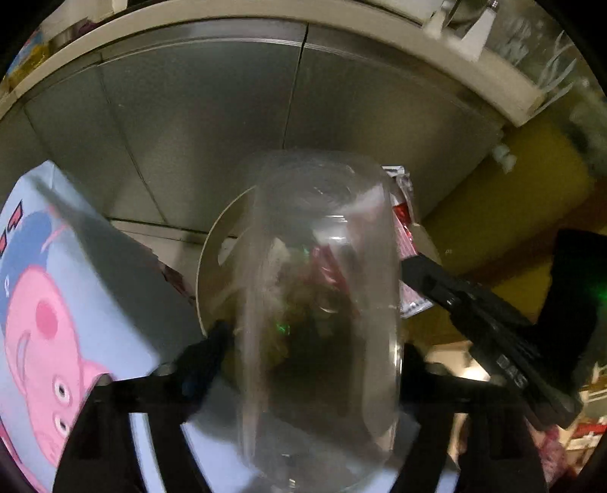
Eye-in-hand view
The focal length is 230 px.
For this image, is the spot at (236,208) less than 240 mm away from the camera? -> Yes.
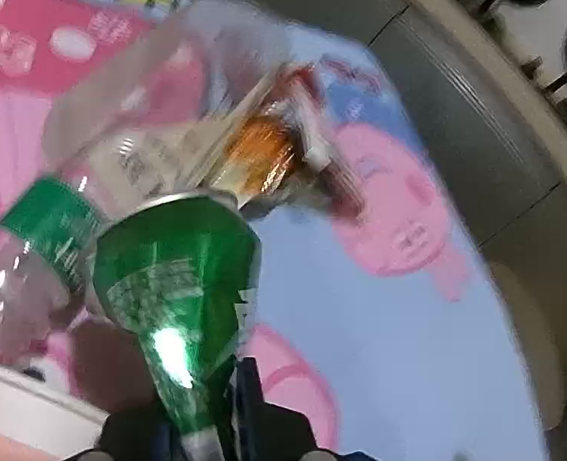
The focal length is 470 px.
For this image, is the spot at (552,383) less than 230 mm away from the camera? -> No.
